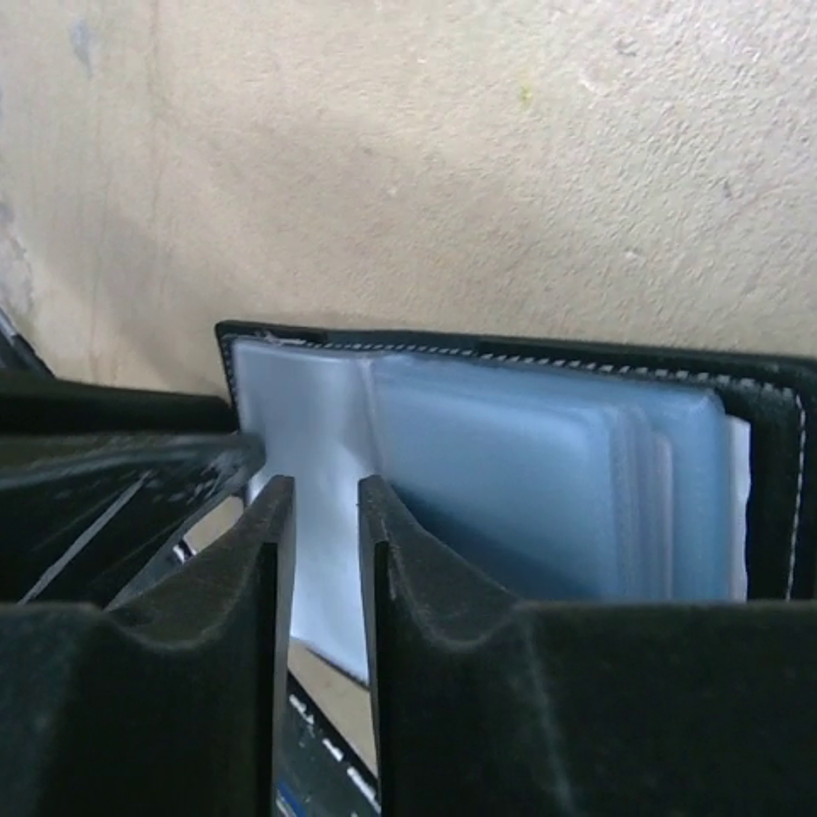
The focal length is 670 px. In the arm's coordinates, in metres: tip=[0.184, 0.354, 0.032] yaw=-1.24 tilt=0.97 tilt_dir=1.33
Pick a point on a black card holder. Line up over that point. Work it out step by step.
Black card holder: at (790, 399)
Going straight down, the gripper lands at: (373, 468)
Offset right in the picture ≈ 0.077 m
Offset up in the picture ≈ 0.042 m
Picture right, in the arm's axes = (cos(yaw), sin(yaw)) = (cos(-1.24), sin(-1.24)) = (0.325, -0.946)
Picture up, in the arm's axes = (-sin(yaw), cos(yaw)) = (0.946, 0.325)
Move = offset right × picture right + offset up × picture up = 0.077 × (0.325, -0.946) + 0.042 × (0.946, 0.325) = (0.065, -0.059) m
Target = tip + move = (0.184, 0.354) + (0.065, -0.059) = (0.249, 0.295) m
Length of the move = √(0.065² + (-0.059)²) = 0.088 m
Lined up to begin with (within 0.02 m)? 0.088 ≥ 0.02, so no
